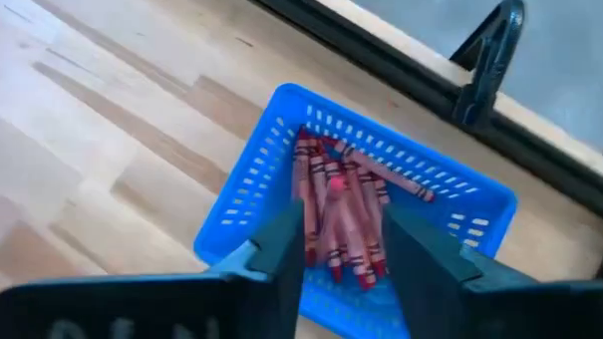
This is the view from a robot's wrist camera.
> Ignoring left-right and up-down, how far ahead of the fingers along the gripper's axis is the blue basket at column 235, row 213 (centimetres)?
8.0
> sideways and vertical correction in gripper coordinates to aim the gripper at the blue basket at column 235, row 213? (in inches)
left by 2.5; down by 1.8
